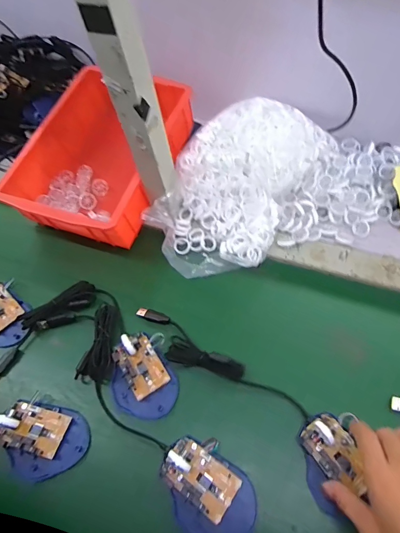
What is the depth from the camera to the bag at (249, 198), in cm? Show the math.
Edges: (291, 106), (180, 274)
Actual size parallel to the image plane ≈ 31.5 cm
Size in the image = √((291 − 180)² + (274 − 106)²) = 201 px
Focal length ≈ 350 px
Depth = focal length × actual size / size in the image = 350 × 31.5 / 201 = 54.9 cm
